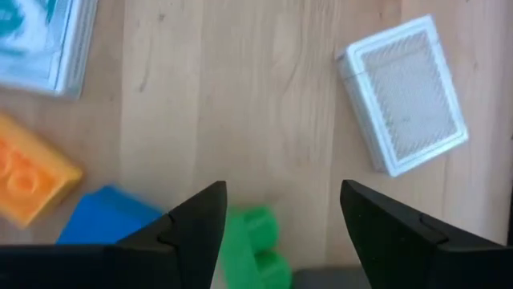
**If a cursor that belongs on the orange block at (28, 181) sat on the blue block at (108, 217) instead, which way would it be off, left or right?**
right

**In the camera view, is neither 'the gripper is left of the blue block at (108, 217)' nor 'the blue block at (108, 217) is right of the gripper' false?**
no

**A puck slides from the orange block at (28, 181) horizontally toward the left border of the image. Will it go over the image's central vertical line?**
no

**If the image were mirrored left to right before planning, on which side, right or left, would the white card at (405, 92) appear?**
left

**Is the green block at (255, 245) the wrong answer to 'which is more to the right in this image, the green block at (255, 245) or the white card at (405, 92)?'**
yes

